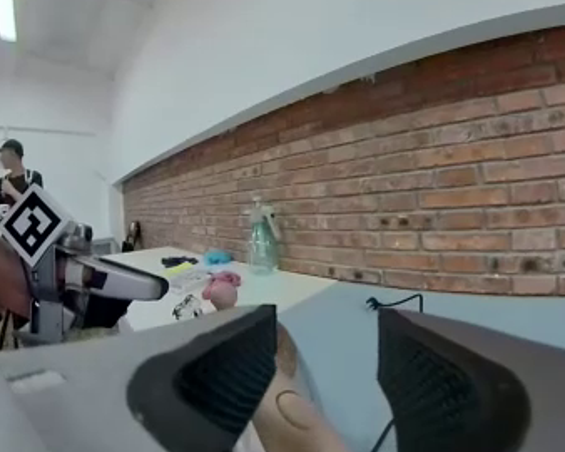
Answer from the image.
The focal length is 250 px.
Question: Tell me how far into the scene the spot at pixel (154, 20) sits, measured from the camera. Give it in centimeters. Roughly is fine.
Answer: 169 centimeters

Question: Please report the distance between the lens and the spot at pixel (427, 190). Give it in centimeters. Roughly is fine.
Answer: 60 centimeters

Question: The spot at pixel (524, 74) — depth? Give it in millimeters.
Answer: 367 millimeters

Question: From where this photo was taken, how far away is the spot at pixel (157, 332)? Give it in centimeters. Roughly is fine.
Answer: 8 centimeters

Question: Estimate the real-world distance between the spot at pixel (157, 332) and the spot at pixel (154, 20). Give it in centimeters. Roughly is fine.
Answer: 261 centimeters

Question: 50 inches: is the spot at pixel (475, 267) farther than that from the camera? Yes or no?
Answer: no

